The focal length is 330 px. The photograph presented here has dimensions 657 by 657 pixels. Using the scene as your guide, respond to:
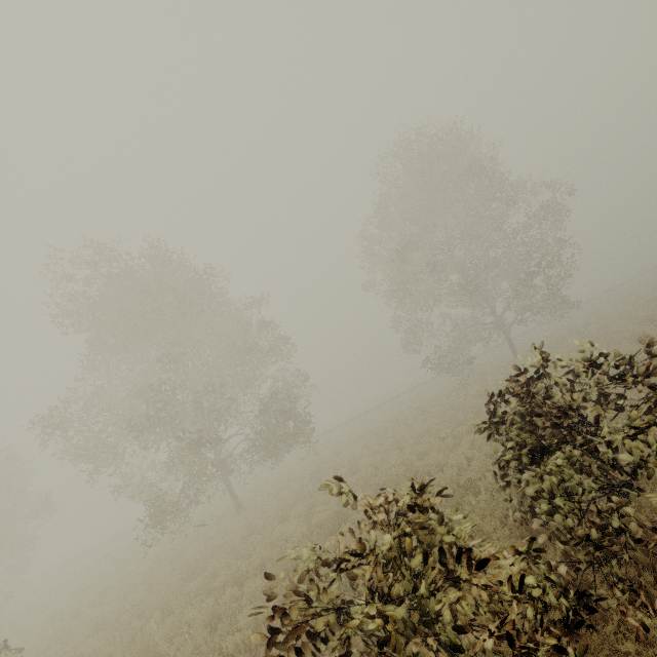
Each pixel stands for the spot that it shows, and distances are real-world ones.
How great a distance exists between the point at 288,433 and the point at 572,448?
16.1 meters

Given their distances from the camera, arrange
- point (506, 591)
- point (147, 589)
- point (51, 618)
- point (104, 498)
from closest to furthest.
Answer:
point (506, 591)
point (147, 589)
point (51, 618)
point (104, 498)

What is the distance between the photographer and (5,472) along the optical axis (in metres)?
26.5

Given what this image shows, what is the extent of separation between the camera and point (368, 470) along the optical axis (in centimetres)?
1412

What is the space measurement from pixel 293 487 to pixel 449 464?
452 inches

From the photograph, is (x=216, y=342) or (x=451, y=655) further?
(x=216, y=342)

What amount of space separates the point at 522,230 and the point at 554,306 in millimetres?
6307

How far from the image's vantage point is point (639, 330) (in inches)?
609

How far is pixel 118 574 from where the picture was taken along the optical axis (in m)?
18.6

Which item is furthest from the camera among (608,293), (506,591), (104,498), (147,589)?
(104,498)

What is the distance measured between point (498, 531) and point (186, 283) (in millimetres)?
18636

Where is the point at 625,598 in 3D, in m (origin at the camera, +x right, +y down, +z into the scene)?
(3.30, 3.01, 3.65)

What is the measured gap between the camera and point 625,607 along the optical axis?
11.3 ft

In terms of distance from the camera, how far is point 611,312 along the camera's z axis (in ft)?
82.5

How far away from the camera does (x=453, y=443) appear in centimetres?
1252

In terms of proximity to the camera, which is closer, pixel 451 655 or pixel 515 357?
pixel 451 655

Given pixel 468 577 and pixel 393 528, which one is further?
pixel 393 528

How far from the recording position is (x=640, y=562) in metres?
4.46

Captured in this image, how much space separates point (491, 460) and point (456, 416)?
263 inches
